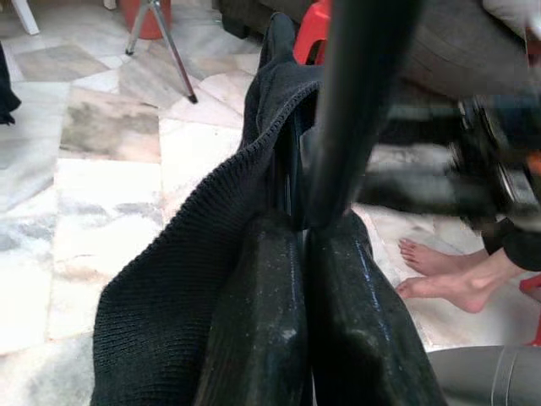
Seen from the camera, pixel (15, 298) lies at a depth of 31.1 inches.
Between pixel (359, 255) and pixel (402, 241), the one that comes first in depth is pixel (359, 255).
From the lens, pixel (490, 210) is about 5.9 inches away.
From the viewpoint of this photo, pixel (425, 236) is 43.4 inches away.
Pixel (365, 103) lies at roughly 2.9 inches from the camera.
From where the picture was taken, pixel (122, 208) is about 38.2 inches away.
